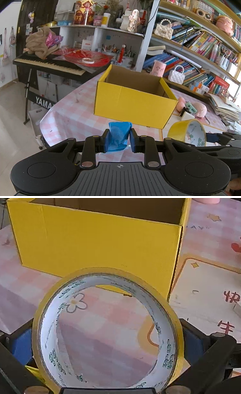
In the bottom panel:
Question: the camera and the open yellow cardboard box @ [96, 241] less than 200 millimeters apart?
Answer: No.

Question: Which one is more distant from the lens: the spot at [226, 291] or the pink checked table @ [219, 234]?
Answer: pink checked table @ [219, 234]

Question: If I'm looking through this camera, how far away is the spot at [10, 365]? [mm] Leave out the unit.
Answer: 69

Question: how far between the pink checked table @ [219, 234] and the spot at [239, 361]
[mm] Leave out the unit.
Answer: 437

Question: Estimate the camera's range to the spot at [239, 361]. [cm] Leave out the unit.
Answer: 8.4

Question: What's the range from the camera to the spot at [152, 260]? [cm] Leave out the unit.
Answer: 28.1

